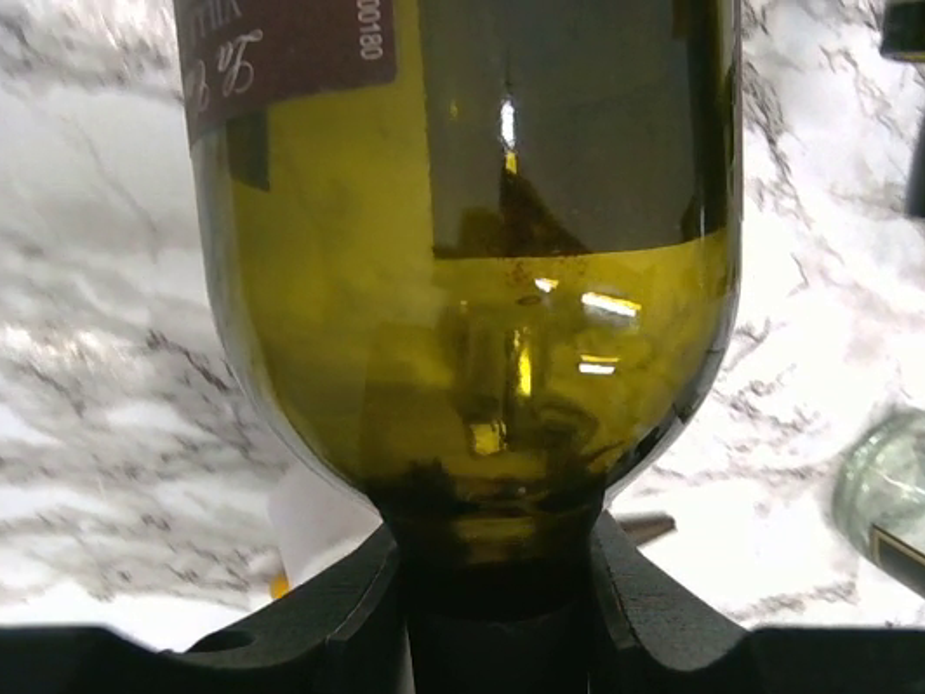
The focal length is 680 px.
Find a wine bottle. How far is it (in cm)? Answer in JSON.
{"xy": [472, 200], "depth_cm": 6.5}
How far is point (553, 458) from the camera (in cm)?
7.6
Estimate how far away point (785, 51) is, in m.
0.243
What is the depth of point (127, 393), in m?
0.200
